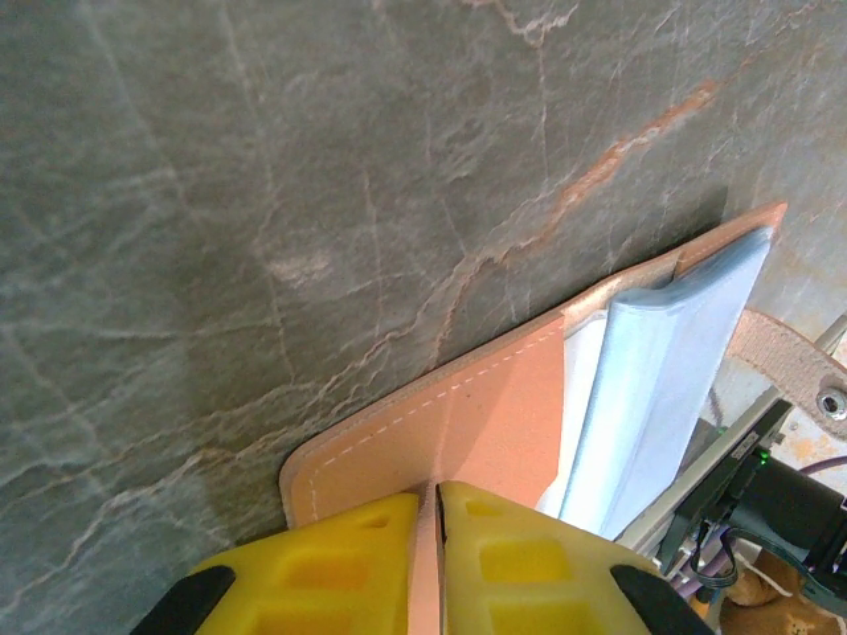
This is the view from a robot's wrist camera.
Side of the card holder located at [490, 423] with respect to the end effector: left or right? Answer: right
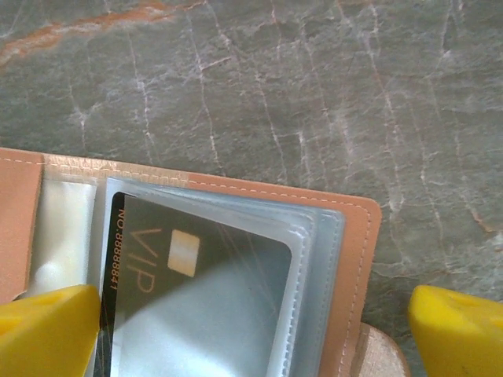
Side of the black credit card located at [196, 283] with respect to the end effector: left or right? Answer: left
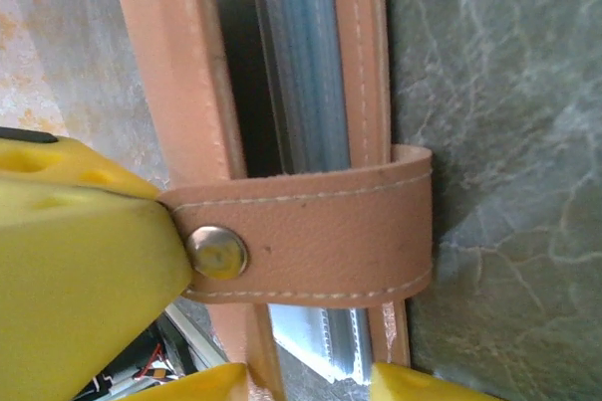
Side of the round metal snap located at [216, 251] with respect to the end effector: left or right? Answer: left
